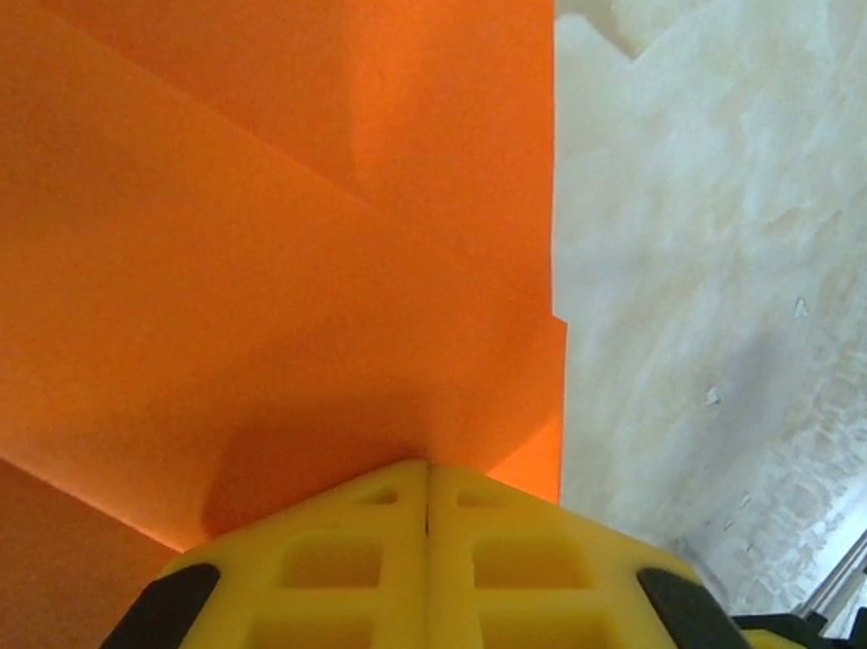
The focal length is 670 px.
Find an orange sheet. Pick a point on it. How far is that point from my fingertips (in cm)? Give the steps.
Where the fingertips would meet: pixel (428, 497), depth ≈ 9.4 cm
Orange sheet: pixel (140, 306), depth ≈ 5.8 cm
Ahead = object depth - fingertip depth = 5.8 - 9.4 = -3.6 cm
Right of the fingertips ≈ -2.5 cm
Down from the fingertips ≈ -3.0 cm
Straight-line distance = √(ahead² + right² + down²) = √((-3.6)² + (-2.5)² + (-3.0)²) = 5.3 cm
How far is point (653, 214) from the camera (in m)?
0.116
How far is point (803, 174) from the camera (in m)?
0.161
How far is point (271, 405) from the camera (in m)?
0.071
